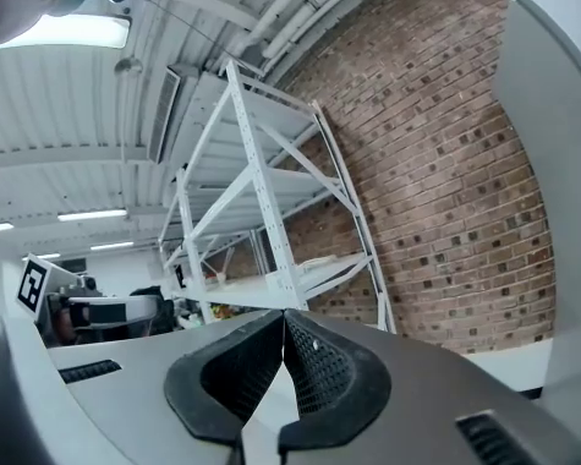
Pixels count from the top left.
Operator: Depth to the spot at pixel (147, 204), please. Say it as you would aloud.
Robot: three hundred forty centimetres
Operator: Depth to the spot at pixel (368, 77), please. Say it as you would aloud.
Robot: eighty-three centimetres
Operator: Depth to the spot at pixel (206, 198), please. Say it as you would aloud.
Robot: one hundred sixty-seven centimetres
